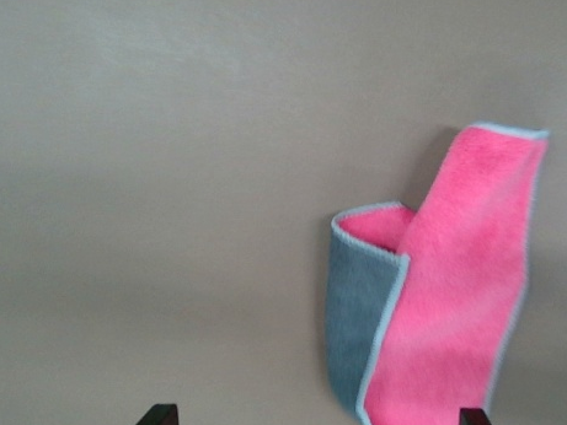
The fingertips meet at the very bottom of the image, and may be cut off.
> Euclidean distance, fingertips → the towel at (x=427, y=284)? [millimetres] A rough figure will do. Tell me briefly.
The towel lies roughly 161mm from the fingertips.
